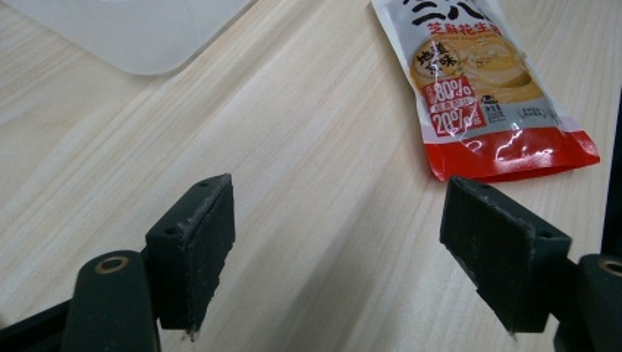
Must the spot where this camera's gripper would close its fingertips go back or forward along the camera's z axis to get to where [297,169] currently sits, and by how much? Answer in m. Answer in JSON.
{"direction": "forward", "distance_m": 0.035}

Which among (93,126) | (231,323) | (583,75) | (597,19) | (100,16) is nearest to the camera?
(231,323)

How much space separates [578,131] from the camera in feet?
0.542

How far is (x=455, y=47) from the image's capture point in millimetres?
169

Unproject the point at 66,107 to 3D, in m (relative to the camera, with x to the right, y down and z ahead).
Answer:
(-0.114, -0.032, 0.147)

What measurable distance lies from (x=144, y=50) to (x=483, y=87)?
0.174m

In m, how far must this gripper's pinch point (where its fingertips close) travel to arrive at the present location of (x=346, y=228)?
0.031

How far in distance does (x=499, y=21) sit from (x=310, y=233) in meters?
0.185

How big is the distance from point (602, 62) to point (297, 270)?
0.784 ft

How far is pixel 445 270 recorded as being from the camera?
136 millimetres

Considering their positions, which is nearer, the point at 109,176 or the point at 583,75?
the point at 109,176

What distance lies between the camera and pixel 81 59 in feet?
0.521

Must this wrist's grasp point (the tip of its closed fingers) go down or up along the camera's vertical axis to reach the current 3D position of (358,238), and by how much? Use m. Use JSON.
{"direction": "down", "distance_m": 0.019}

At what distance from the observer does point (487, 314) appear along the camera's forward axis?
0.428 feet

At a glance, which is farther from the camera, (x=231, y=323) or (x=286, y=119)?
(x=286, y=119)

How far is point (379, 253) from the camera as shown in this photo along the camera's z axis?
136 millimetres

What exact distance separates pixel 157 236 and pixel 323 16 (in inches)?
6.84

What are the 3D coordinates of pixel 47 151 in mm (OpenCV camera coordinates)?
(-115, -11, 137)

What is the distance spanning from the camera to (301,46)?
0.181 meters

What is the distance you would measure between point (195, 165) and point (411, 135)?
10.7 centimetres

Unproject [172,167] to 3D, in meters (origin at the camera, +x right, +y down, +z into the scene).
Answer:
(-0.062, -0.004, 0.141)

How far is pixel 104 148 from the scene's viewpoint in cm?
14.1

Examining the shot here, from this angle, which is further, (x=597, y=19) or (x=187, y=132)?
(x=597, y=19)

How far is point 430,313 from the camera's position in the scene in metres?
0.128

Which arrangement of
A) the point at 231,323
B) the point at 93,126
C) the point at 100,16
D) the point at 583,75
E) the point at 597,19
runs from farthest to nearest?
the point at 597,19
the point at 583,75
the point at 100,16
the point at 93,126
the point at 231,323

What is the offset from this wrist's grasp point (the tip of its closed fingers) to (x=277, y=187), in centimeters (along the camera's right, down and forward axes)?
(-2.5, -0.3, 3.0)

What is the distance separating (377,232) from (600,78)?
0.612 ft
